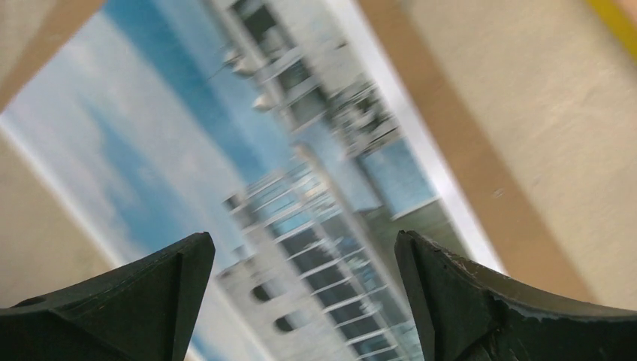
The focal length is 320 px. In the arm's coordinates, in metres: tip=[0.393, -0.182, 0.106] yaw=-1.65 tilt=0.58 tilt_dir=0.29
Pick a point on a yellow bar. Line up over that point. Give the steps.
Yellow bar: at (614, 20)
Going straight down, the gripper lands at: (340, 185)
Gap right in the image: about 0.144 m
Gap up in the image: about 0.101 m
Image right, in the arm's axes = (cos(yaw), sin(yaw)) = (cos(-1.65), sin(-1.65)) = (-0.079, -0.997)
Image up, in the arm's axes = (-sin(yaw), cos(yaw)) = (0.997, -0.079)
Move = gap right * image right + gap up * image up = 0.144 * (-0.079, -0.997) + 0.101 * (0.997, -0.079) = (0.089, -0.152) m
Target = tip + move = (0.393, -0.182) + (0.089, -0.152) = (0.482, -0.334) m
Length of the move = sqrt(0.089^2 + (-0.152)^2) = 0.176 m
Already lined up (within 0.02 m)? 0.176 >= 0.02, so no
